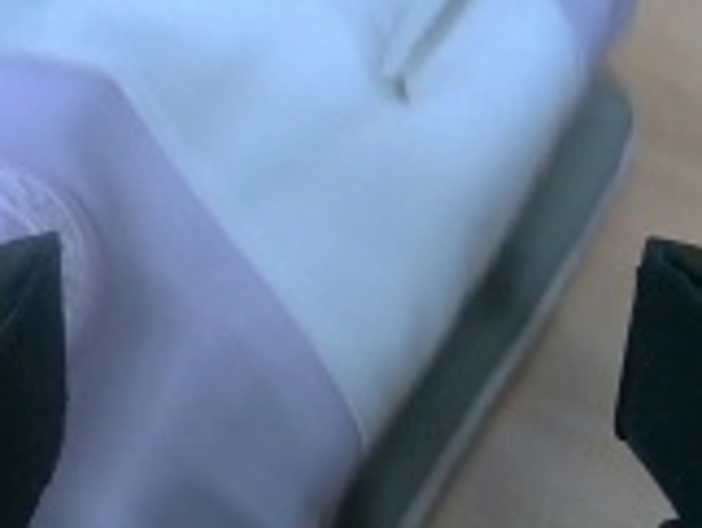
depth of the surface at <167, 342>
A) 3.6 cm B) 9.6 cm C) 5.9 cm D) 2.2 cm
B) 9.6 cm
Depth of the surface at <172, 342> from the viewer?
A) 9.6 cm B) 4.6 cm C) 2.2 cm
A) 9.6 cm
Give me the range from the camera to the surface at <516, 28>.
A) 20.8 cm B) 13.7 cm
B) 13.7 cm
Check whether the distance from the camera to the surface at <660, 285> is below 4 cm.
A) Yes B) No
B) No
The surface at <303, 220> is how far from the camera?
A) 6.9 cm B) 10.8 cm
B) 10.8 cm
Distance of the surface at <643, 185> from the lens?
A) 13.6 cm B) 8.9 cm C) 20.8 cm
C) 20.8 cm
